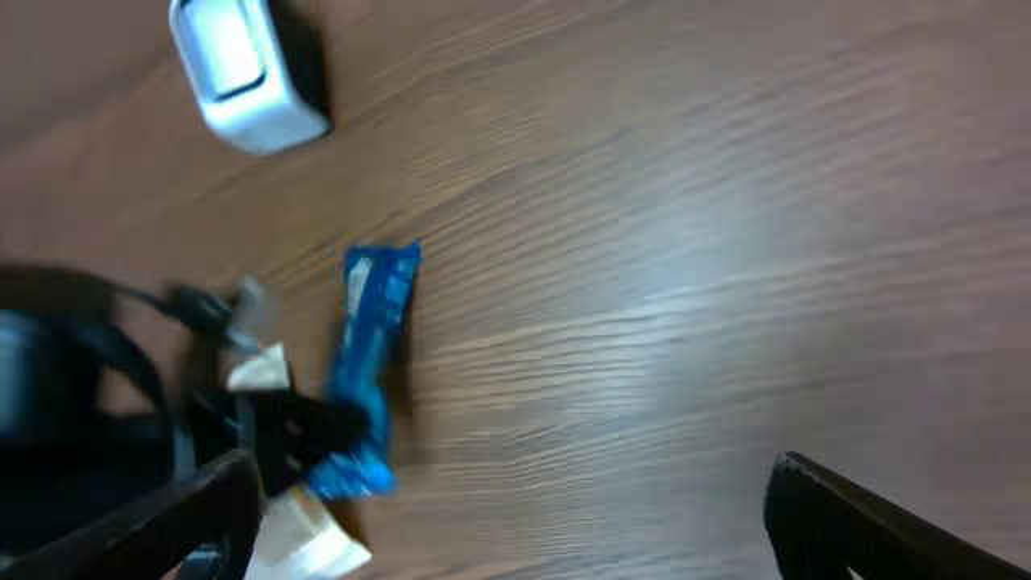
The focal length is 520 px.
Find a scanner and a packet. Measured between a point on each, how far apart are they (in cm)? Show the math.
Scanner: at (242, 73), depth ≈ 41.6 cm
Packet: at (369, 363), depth ≈ 38.8 cm
Offset in the image plane ≈ 25.3 cm
Depth offset = 41.6 - 38.8 = 2.8 cm
Straight-line distance = √(offset in the image plane² + depth offset²) = √(25.3² + 2.8²) = 25.5 cm
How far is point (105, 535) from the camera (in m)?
0.06
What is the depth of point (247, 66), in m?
0.41
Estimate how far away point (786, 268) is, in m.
0.32
